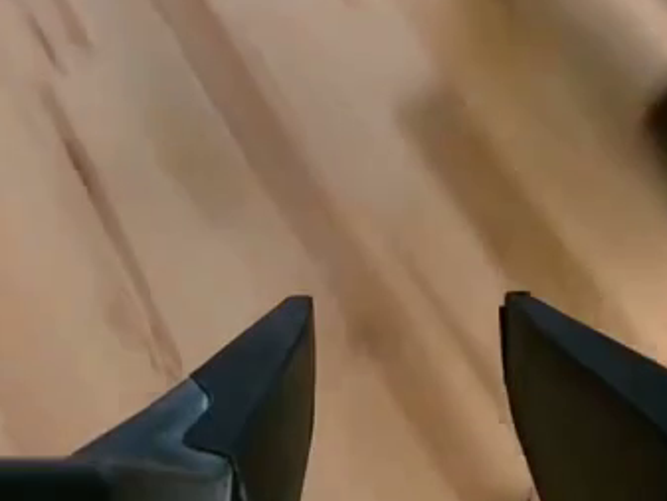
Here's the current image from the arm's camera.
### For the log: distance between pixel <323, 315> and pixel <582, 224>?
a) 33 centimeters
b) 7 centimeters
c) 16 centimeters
c)

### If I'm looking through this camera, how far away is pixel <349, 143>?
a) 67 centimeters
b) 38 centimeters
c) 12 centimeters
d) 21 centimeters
b)

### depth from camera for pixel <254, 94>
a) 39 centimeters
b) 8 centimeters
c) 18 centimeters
a)

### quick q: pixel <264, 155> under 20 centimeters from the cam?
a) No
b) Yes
a)

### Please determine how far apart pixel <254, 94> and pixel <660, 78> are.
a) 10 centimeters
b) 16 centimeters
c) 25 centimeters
c)

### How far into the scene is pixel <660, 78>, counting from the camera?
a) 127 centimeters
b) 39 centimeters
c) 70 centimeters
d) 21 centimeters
b)

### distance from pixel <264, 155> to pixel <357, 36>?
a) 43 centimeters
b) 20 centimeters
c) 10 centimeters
c)

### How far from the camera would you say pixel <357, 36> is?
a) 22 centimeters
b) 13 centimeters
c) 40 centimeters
c)

